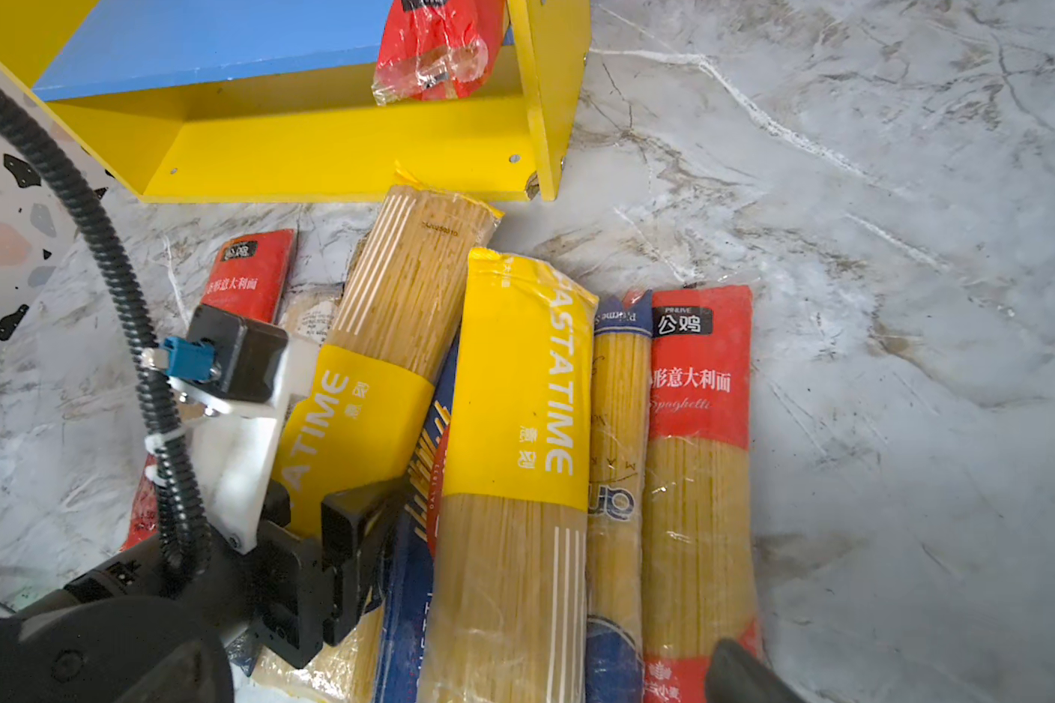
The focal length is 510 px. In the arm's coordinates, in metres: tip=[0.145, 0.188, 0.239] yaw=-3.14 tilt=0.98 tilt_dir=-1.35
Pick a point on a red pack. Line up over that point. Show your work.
Red pack: at (697, 402)
Where the gripper would land: (560, 662)
Error right in the picture ≈ 0.087 m
Error up in the picture ≈ 0.127 m
Picture right, in the arm's axes = (cos(yaw), sin(yaw)) = (cos(-3.14), sin(-3.14)) = (-1.000, -0.002)
Picture up, in the arm's axes = (-sin(yaw), cos(yaw)) = (0.002, -1.000)
Move = error right * picture right + error up * picture up = 0.087 * (-1.000, -0.002) + 0.127 * (0.002, -1.000) = (-0.087, -0.127) m
New position = tip + move = (0.145, 0.188) + (-0.087, -0.127) = (0.058, 0.061) m
Length of the move = sqrt((-0.087)^2 + (-0.127)^2) = 0.154 m
Lined up before the move (within 0.02 m)? 0.154 >= 0.02, so no
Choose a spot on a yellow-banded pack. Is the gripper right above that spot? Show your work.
Yellow-banded pack: at (374, 370)
Where the gripper would land: (560, 662)
Error right in the picture ≈ -0.099 m
Error up in the picture ≈ 0.150 m
Picture right, in the arm's axes = (cos(yaw), sin(yaw)) = (cos(-3.14), sin(-3.14)) = (-1.000, -0.002)
Picture up, in the arm's axes = (-sin(yaw), cos(yaw)) = (0.002, -1.000)
Move = error right * picture right + error up * picture up = -0.099 * (-1.000, -0.002) + 0.150 * (0.002, -1.000) = (0.099, -0.150) m
New position = tip + move = (0.145, 0.188) + (0.099, -0.150) = (0.244, 0.038) m
Length of the move = sqrt(0.099^2 + (-0.150)^2) = 0.180 m
Lined up (within 0.02 m)? 0.180 >= 0.02, so no
